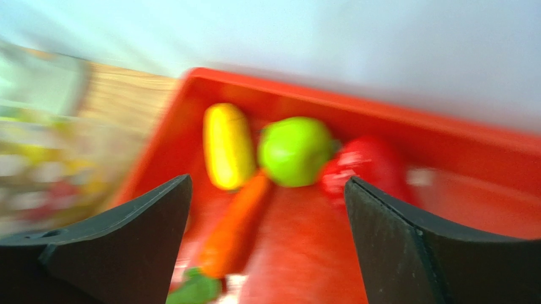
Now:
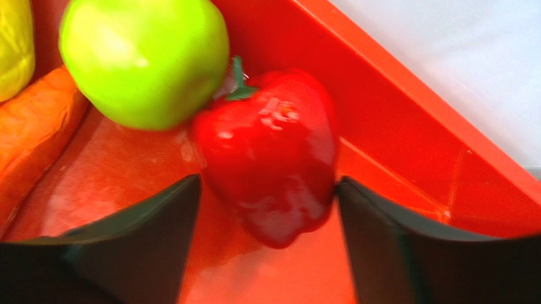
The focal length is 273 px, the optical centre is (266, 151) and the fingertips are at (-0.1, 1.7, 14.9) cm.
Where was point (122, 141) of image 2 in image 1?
[291, 195]
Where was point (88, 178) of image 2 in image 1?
[277, 216]
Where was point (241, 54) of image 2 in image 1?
[339, 138]
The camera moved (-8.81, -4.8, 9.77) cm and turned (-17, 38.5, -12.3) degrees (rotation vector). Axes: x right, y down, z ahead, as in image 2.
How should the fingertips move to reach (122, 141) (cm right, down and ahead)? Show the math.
Match in image 1: (291, 195)
Lens distortion: small
Without the rotation = (291, 195) rotated by (17, -38.5, 12.3) degrees = (84, 93)
Parallax in y = 93 - 141 = -48 px
Pixels from centre = 93 - 151 = -58 px
Depth = (focal length × move down - pixels from centre × move ahead) / parallax = (273 × (-4.8) - (-58) × 9.77) / (-48) = (-1310.4 - (-566.66)) / (-48) = -743.74 / (-48) = 15.5 cm
Right of the camera = (x - centre x) × depth / focal length = (122 - 266) × 15.5 / 273 = -8.2 cm
Down from the camera = (y - centre y) × depth / focal length = (141 - 151) × 15.5 / 273 = -0.6 cm
From the fingertips = (right, down, depth) - fingertips = (-8.2, -0.6, 15.5) - (-0.1, 1.7, 14.9) = (-8.1, -2.3, 0.6) cm
Would closing now pinch that exact spot? no
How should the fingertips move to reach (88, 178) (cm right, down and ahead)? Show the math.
Match in image 1: (277, 216)
Lens distortion: small
Without the rotation = (277, 216) rotated by (17, -38.5, 12.3) degrees = (60, 114)
Parallax in y = 114 - 178 = -64 px
Pixels from centre = 114 - 151 = -37 px
Depth = (focal length × move down - pixels from centre × move ahead) / parallax = (273 × (-4.8) - (-37) × 9.77) / (-64) = (-1310.4 - (-361.49)) / (-64) = -948.91 / (-64) = 14.8 cm
Right of the camera ≈ -9.8 cm
Down from the camera ≈ 1.5 cm
From the fingertips = (right, down, depth) - fingertips = (-9.8, 1.5, 14.8) - (-0.1, 1.7, 14.9) = (-9.7, -0.2, -0.1) cm
Would closing now pinch that exact spot? no
